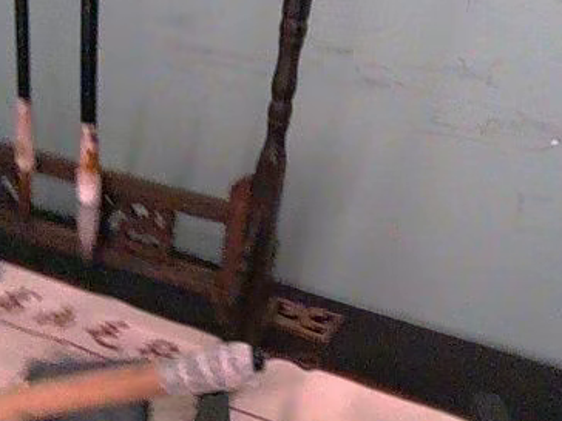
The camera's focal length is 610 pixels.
<question>Locate a brush and estimate the distance from the camera (m).</question>
<answer>67,392, 0.22 meters</answer>
<question>how far is the spot at 190,25 from the spot at 323,114 in real life
I need it in m.</question>
<answer>0.11</answer>
